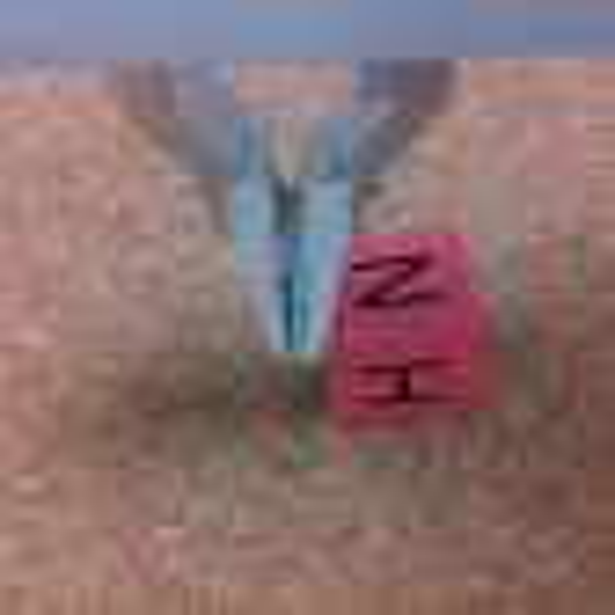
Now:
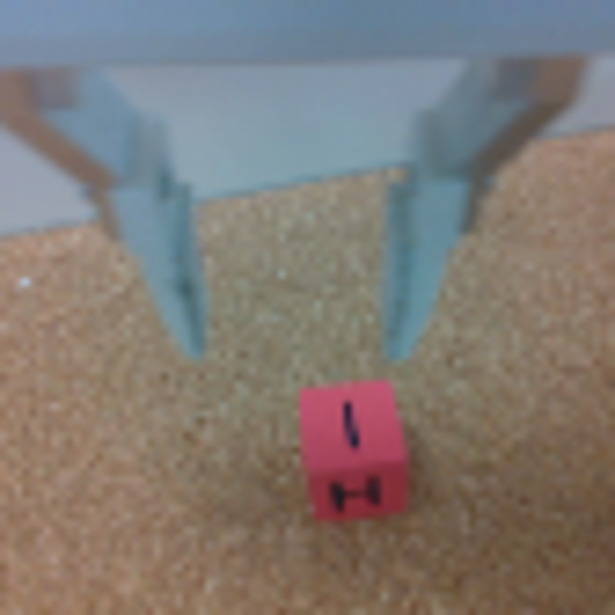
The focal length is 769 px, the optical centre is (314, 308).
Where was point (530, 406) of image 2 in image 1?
out of view
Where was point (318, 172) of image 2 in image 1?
out of view
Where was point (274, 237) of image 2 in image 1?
out of view
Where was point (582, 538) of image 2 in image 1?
out of view
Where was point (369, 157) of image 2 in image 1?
out of view
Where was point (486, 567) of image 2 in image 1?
out of view
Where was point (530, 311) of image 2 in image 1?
out of view
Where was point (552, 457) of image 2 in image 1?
out of view
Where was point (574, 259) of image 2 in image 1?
out of view
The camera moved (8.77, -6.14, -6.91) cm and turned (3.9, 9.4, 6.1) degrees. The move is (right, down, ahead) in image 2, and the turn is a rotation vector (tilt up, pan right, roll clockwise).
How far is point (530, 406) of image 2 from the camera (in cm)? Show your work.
Match in image 1: out of view, so can't triangulate
Depth by eye: about 31.0 cm
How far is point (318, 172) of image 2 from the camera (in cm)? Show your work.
Match in image 1: out of view, so can't triangulate
Depth by eye: about 40.8 cm
